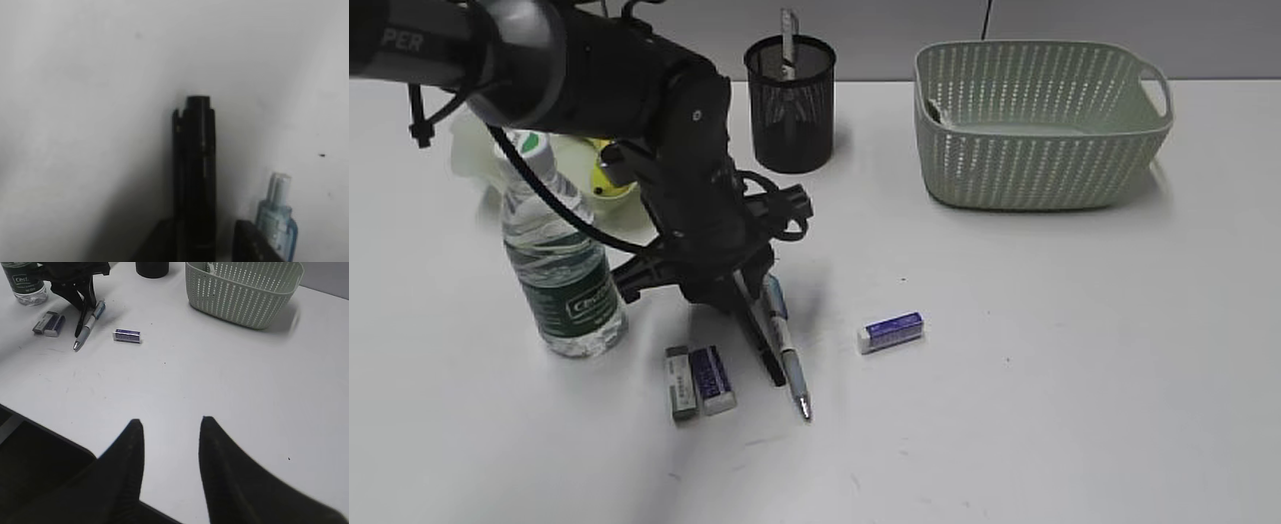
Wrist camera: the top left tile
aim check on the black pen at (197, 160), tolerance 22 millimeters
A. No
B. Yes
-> A
